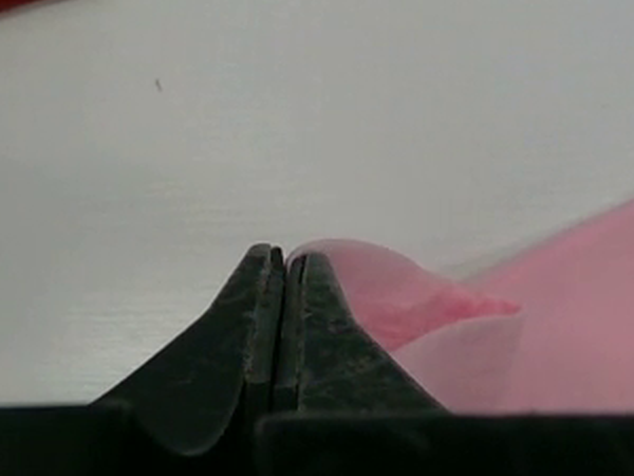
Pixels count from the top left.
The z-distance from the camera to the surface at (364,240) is 15 inches.
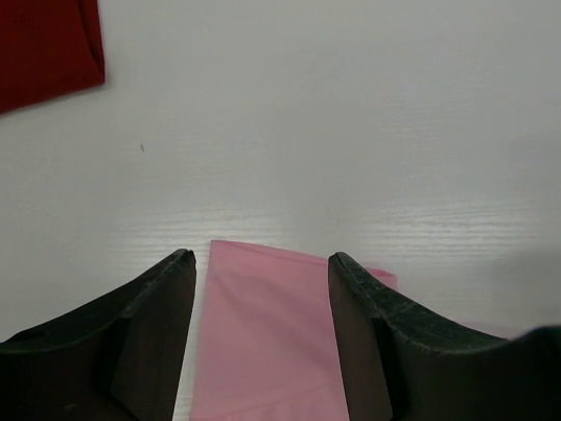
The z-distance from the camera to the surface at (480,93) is 13 inches.
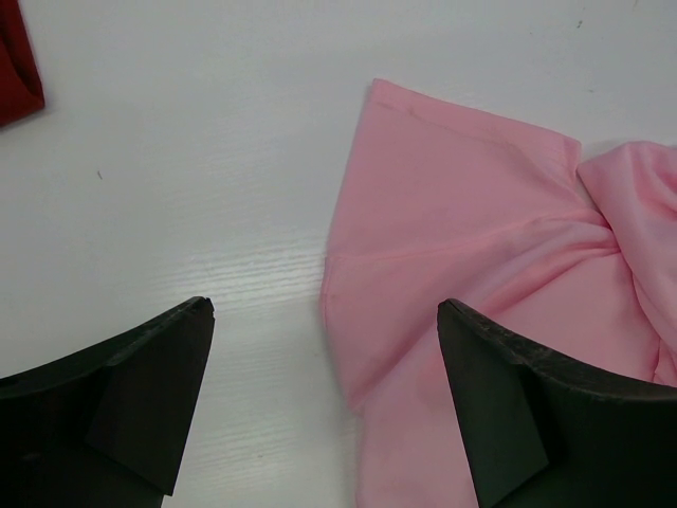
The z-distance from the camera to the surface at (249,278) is 11 inches.
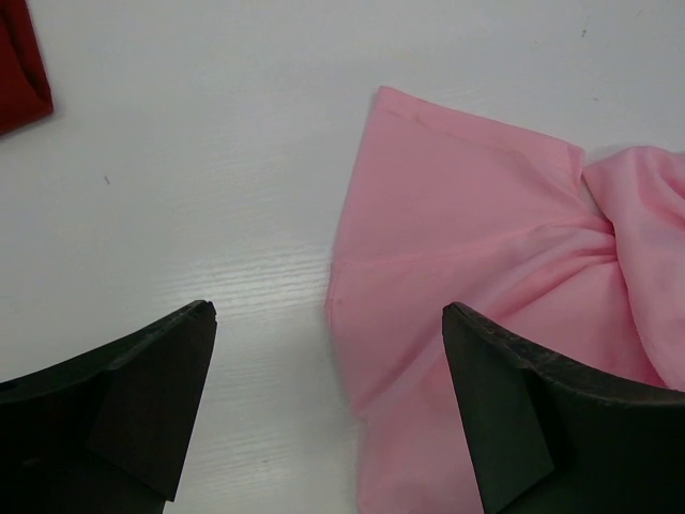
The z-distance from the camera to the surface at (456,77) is 12 inches.
